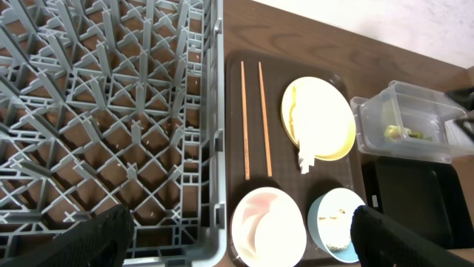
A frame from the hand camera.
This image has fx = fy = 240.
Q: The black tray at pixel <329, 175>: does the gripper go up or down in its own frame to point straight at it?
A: Down
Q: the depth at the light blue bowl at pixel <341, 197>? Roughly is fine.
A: 452mm
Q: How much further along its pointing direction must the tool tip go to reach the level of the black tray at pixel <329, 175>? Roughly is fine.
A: 329mm
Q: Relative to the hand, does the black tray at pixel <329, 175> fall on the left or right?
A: Right
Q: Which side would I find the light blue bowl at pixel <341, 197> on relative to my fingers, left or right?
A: Right
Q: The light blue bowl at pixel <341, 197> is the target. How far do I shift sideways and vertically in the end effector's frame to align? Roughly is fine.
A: 194mm to the right; 235mm down
